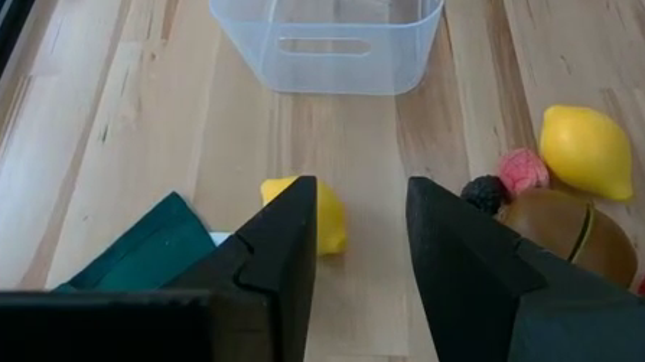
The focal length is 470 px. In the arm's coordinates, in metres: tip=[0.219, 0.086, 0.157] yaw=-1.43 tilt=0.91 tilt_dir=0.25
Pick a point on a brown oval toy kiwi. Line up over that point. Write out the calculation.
Brown oval toy kiwi: pixel (560, 221)
Going straight down, the gripper lands at: (391, 319)
Offset right in the picture ≈ 0.087 m
Offset up in the picture ≈ 0.037 m
Picture right, in the arm's axes = (cos(yaw), sin(yaw)) = (cos(-1.43), sin(-1.43)) = (0.140, -0.990)
Picture up, in the arm's axes = (-sin(yaw), cos(yaw)) = (0.990, 0.140)
Move = offset right × picture right + offset up × picture up = 0.087 × (0.140, -0.990) + 0.037 × (0.990, 0.140) = (0.049, -0.081) m
Goal = tip + move = (0.219, 0.086) + (0.049, -0.081) = (0.268, 0.005) m
Length of the move = √(0.049² + (-0.081)²) = 0.095 m
Lined up before the move (within 0.02 m)? 0.095 ≥ 0.02, so no
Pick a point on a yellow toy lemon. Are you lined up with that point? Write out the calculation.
Yellow toy lemon: pixel (329, 209)
Going straight down, the gripper lands at: (391, 319)
Offset right in the picture ≈ -0.031 m
Offset up in the picture ≈ 0.055 m
Picture right, in the arm's axes = (cos(yaw), sin(yaw)) = (cos(-1.43), sin(-1.43)) = (0.140, -0.990)
Picture up, in the arm's axes = (-sin(yaw), cos(yaw)) = (0.990, 0.140)
Move = offset right × picture right + offset up × picture up = -0.031 × (0.140, -0.990) + 0.055 × (0.990, 0.140) = (0.050, 0.038) m
Goal = tip + move = (0.219, 0.086) + (0.050, 0.038) = (0.269, 0.124) m
Length of the move = √(0.050² + 0.038²) = 0.063 m
Lined up (within 0.02 m)? 0.063 ≥ 0.02, so no
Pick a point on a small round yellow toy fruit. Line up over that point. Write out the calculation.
Small round yellow toy fruit: pixel (586, 150)
Going straight down, the gripper lands at: (391, 319)
Offset right in the picture ≈ 0.114 m
Offset up in the picture ≈ 0.080 m
Picture right, in the arm's axes = (cos(yaw), sin(yaw)) = (cos(-1.43), sin(-1.43)) = (0.140, -0.990)
Picture up, in the arm's axes = (-sin(yaw), cos(yaw)) = (0.990, 0.140)
Move = offset right × picture right + offset up × picture up = 0.114 × (0.140, -0.990) + 0.080 × (0.990, 0.140) = (0.095, -0.102) m
Goal = tip + move = (0.219, 0.086) + (0.095, -0.102) = (0.314, -0.016) m
Length of the move = √(0.095² + (-0.102)²) = 0.139 m
Lined up before the move (within 0.02 m)? 0.139 ≥ 0.02, so no
